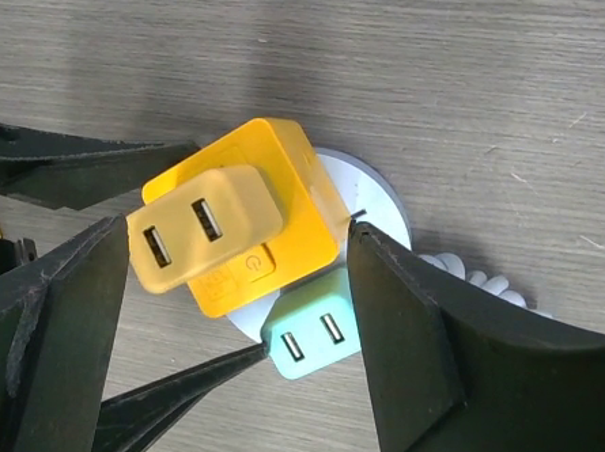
<question>Looking at this frame, how far are the fingertips from the plug located at [222, 212]? I need it in cm.</question>
<answer>1.4 centimetres</answer>
